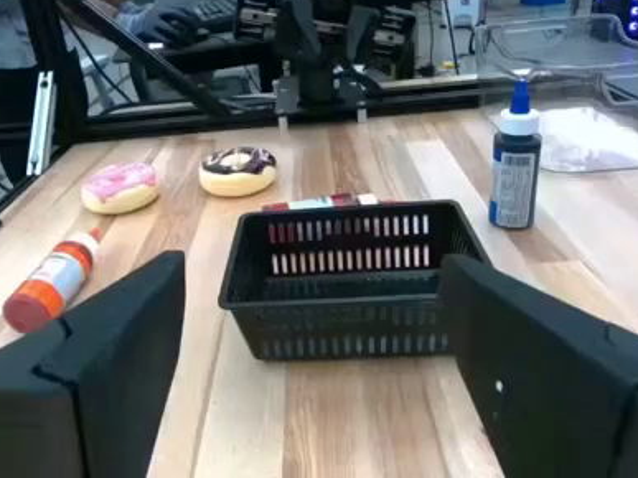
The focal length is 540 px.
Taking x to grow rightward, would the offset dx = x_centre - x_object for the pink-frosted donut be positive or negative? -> positive
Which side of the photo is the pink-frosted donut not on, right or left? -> right
